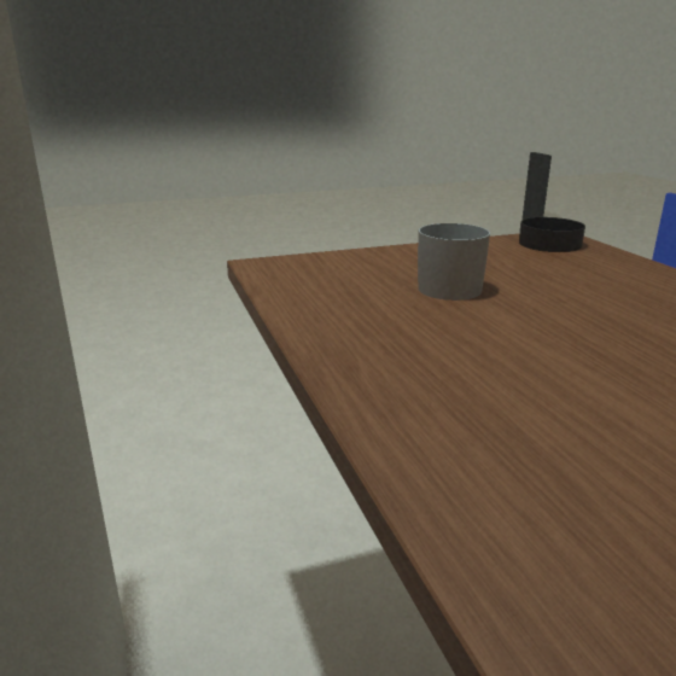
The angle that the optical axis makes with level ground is 24°.
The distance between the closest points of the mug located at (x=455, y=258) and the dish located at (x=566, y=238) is 18.4 cm.
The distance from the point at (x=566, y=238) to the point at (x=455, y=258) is 31.4 cm.
